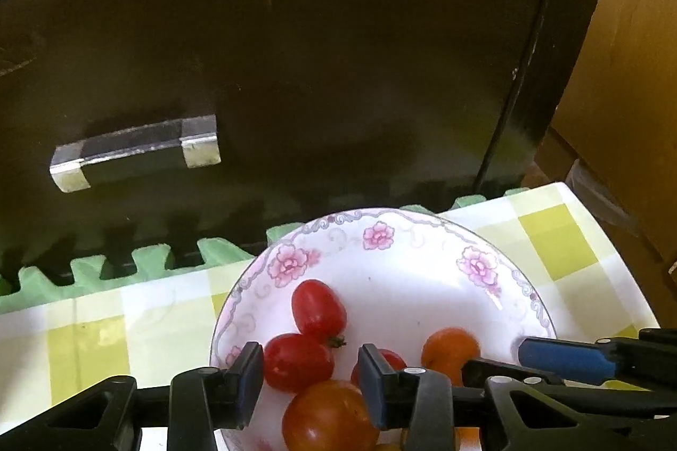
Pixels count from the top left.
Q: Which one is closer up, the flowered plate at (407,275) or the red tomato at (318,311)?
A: The red tomato
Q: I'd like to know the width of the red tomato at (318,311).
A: 3.1 centimetres
